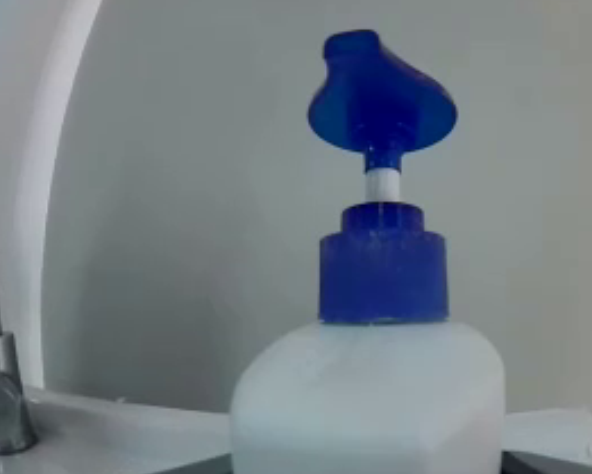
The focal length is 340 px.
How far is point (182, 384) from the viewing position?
16.63 inches

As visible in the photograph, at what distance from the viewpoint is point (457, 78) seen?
1.256 feet

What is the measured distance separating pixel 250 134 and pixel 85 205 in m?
0.281

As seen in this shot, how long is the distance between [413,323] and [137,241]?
1.545ft

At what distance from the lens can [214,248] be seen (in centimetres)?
43.4

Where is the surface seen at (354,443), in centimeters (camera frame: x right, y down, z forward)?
(0.9, 3.7, 5.4)

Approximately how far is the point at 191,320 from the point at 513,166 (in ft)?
1.427

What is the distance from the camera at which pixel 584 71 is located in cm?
33.4

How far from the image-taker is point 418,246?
0.238 feet

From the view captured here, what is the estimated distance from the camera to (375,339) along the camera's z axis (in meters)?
0.067

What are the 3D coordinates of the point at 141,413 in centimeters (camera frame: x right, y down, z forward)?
(-14.9, 15.6, 29.6)

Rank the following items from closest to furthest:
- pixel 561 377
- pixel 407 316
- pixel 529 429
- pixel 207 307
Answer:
1. pixel 407 316
2. pixel 529 429
3. pixel 561 377
4. pixel 207 307

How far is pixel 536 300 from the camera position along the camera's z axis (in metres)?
0.316

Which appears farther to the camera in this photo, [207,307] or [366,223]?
[207,307]

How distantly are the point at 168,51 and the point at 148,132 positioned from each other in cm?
13.9

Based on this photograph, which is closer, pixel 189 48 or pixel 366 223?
pixel 366 223

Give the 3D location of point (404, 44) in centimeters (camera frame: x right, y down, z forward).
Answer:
(13.0, -25.8, 41.0)

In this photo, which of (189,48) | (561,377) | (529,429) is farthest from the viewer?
(189,48)

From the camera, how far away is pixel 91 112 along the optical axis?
55.0cm

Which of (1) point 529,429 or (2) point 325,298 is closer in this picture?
(2) point 325,298

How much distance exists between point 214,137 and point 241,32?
16.8cm

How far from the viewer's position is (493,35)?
37.7cm

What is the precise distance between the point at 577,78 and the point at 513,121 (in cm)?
12.4
